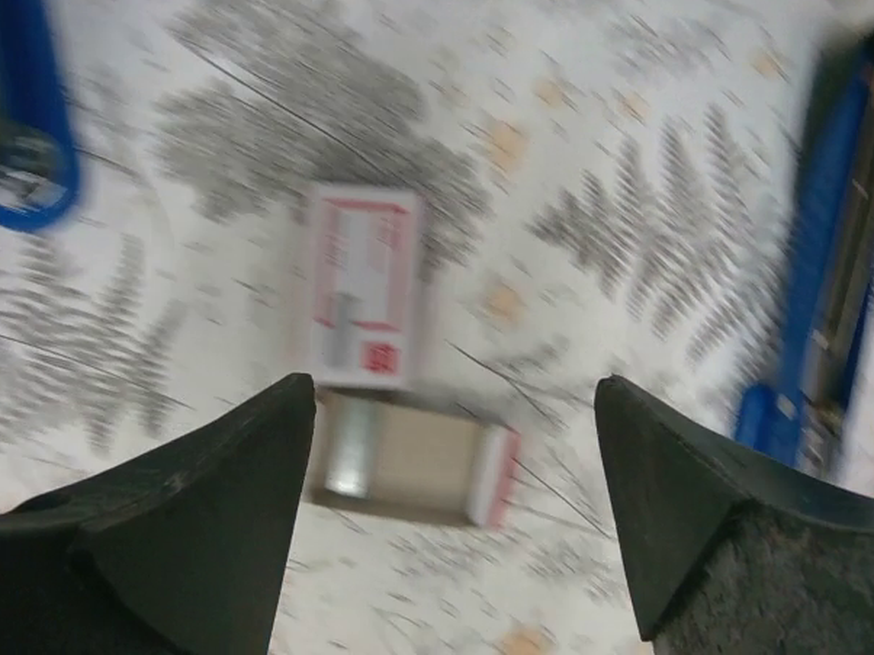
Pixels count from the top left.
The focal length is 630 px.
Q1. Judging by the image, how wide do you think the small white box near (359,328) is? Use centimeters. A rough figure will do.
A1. 4 centimeters

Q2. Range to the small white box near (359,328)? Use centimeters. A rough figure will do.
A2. 22 centimeters

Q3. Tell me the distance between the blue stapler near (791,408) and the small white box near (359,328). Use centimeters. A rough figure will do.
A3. 16 centimeters

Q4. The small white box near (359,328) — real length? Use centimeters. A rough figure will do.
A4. 7 centimeters

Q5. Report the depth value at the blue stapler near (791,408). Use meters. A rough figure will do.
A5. 0.22 meters

